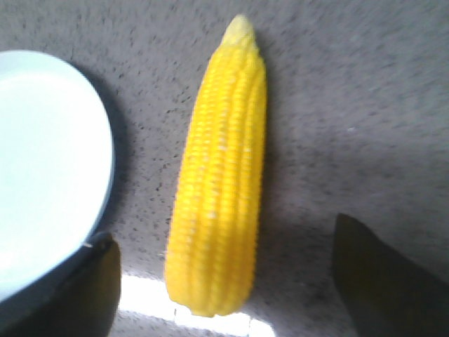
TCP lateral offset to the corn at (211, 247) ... 1 centimetre left
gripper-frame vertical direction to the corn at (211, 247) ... down
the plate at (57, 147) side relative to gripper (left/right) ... left
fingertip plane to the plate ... 15 centimetres
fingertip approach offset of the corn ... 5 centimetres
